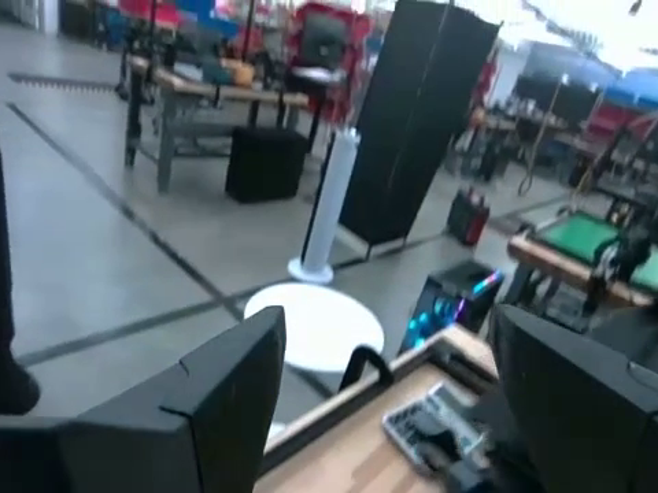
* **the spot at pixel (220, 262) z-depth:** 277.0 centimetres
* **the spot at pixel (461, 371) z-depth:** 85.7 centimetres
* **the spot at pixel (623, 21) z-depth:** 432.8 centimetres
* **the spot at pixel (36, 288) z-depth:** 216.4 centimetres
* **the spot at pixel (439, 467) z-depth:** 63.9 centimetres
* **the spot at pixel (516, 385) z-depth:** 9.1 centimetres
